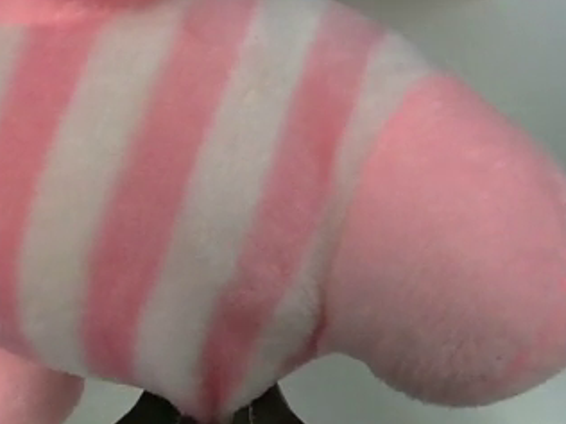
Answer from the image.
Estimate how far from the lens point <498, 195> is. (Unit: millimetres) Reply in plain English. The distance from the camera to point <498, 195> is 83 mm.
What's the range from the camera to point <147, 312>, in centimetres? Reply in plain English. The depth of point <147, 312> is 9.4 cm.
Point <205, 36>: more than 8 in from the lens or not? no
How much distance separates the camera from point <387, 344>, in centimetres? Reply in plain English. From the lens, point <387, 344> is about 8.8 cm away.
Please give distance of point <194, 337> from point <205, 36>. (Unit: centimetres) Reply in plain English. Straight-line distance, point <194, 337> to point <205, 36>: 4.0 cm.
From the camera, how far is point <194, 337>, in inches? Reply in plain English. From where the picture was taken, point <194, 337> is about 3.8 in away.
